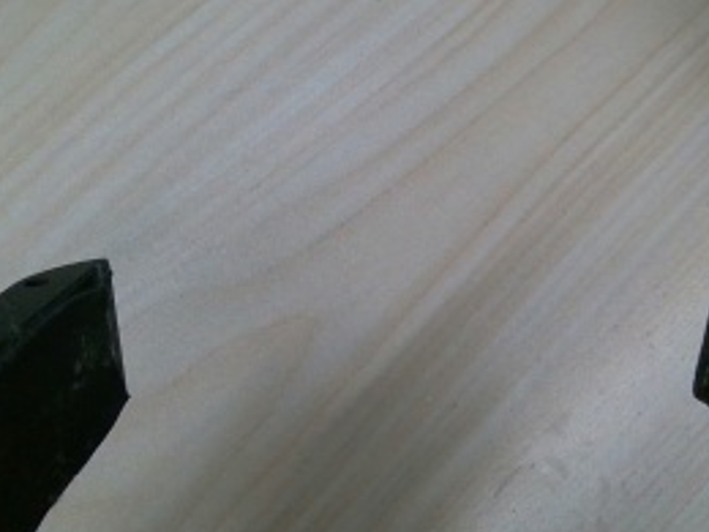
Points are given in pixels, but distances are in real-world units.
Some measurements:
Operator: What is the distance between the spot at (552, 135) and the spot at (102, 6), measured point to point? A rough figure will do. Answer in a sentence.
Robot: As the crow flies, the spot at (552, 135) to the spot at (102, 6) is 5 inches.
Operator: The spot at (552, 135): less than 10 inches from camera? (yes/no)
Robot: yes
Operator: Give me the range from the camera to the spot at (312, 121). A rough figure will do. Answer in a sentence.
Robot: The distance from the camera to the spot at (312, 121) comes out to 6 inches.
